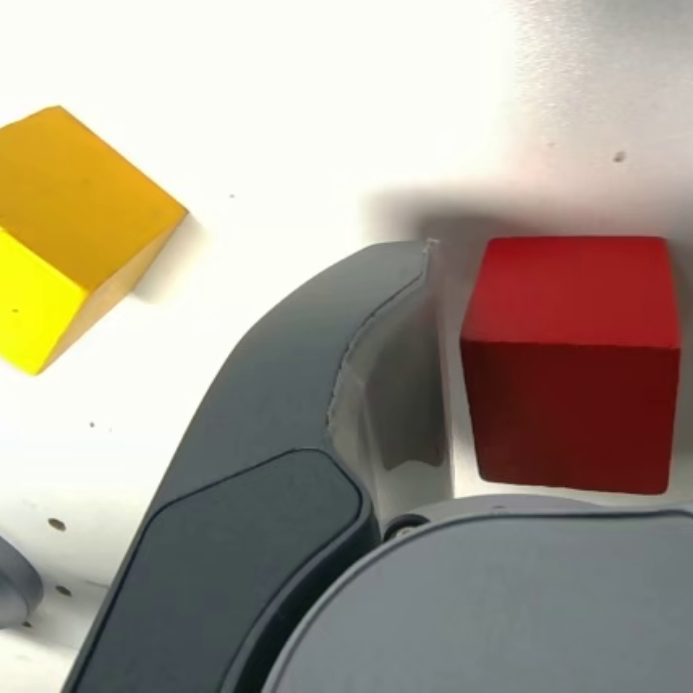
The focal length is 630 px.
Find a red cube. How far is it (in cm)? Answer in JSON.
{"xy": [573, 361], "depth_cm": 11.6}
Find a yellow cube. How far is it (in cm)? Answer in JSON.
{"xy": [39, 232], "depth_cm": 13.4}
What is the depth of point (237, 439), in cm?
7.9
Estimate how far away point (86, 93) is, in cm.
15.2
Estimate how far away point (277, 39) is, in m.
0.134
